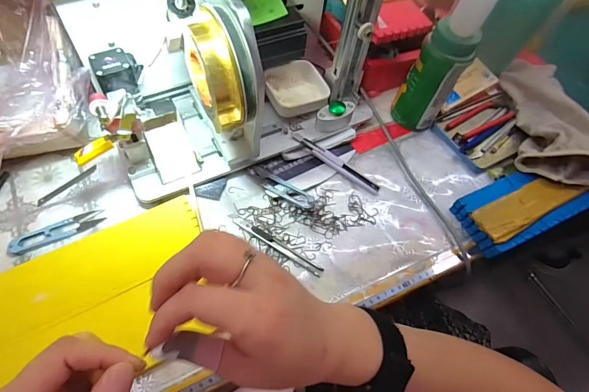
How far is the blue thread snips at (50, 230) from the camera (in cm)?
41.7
